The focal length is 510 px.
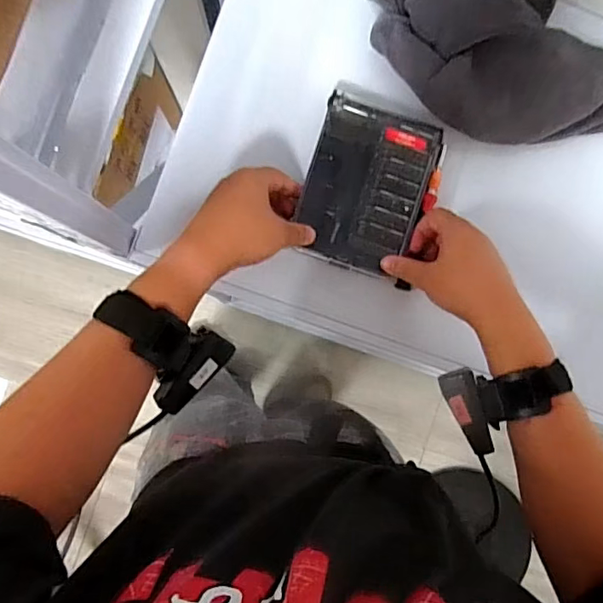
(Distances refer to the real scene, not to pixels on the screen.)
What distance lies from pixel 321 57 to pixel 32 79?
0.839 ft

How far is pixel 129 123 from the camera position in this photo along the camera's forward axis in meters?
1.01

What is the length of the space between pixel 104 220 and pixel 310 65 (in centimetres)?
25.1

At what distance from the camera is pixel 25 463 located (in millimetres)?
313

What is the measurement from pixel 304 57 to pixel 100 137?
224 mm

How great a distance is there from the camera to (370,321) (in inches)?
20.05

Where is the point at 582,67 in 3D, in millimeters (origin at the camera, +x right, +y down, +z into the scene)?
(268, -222, 477)

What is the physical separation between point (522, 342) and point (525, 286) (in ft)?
2.32

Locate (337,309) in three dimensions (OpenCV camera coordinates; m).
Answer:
(0.037, 0.009, 0.511)

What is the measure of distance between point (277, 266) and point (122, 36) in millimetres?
217

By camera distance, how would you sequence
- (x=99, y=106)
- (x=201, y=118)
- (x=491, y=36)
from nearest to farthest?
(x=99, y=106)
(x=491, y=36)
(x=201, y=118)

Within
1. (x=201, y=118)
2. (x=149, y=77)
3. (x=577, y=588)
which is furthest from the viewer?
(x=149, y=77)

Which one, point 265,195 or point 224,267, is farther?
point 265,195

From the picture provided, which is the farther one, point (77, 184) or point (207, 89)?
point (207, 89)

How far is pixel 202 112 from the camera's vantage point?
513mm

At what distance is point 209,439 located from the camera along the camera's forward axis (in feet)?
1.99

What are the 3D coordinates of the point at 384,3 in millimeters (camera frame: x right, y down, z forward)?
(83, -292, 515)

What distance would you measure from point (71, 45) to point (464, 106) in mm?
339

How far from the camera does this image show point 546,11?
51.6cm

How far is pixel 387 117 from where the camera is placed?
1.605 ft

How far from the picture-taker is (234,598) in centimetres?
24.6

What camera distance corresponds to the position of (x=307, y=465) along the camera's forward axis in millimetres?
423
